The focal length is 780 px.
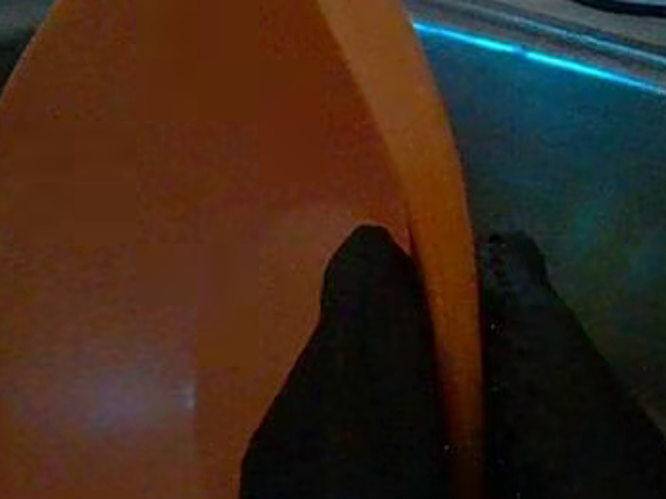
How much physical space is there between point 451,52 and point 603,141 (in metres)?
0.073

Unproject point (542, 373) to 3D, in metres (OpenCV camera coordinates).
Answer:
(0.018, 0.011, 0.067)

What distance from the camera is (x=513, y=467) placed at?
0.063m

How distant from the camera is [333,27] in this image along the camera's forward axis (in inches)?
3.17

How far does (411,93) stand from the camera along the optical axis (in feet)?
0.260

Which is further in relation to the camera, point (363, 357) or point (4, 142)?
point (4, 142)

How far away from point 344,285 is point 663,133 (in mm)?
260

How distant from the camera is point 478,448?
0.070 meters

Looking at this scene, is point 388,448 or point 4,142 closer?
point 388,448

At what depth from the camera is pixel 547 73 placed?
0.307 m

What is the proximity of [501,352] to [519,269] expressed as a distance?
12mm

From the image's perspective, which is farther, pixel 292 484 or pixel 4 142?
pixel 4 142

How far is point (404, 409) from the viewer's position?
0.207 feet

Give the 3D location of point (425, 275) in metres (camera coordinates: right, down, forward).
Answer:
(0.009, 0.002, 0.073)

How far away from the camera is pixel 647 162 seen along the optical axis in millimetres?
301

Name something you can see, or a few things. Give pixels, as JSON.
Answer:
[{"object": "orange plate", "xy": [181, 311]}]

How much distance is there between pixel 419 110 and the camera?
7.8 centimetres

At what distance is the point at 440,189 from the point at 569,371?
2.1 cm
